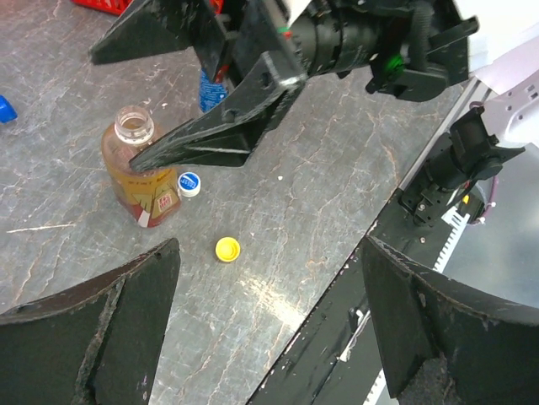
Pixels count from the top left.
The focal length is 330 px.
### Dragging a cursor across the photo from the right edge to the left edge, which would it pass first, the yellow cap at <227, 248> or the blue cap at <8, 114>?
the yellow cap

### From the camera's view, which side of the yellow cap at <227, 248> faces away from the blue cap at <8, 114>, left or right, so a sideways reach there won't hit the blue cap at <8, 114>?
right

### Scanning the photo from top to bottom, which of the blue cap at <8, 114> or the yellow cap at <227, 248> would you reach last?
the yellow cap

